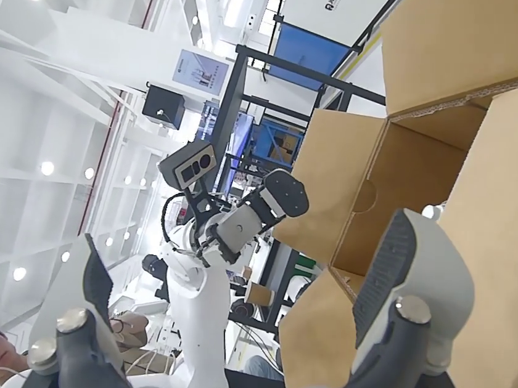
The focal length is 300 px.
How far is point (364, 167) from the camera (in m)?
0.409
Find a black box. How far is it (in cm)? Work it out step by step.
Position in the image: (165, 105)
Opposite edges: (146, 99), (183, 113)
Span in the image = √((183 − 146)² + (113 − 99)²) = 40 px
Physical span ≈ 45.9 cm
Depth = focal length × physical span / span in the image = 300 × 45.9 / 40 = 344.2 cm
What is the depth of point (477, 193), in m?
0.204
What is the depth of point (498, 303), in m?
0.160
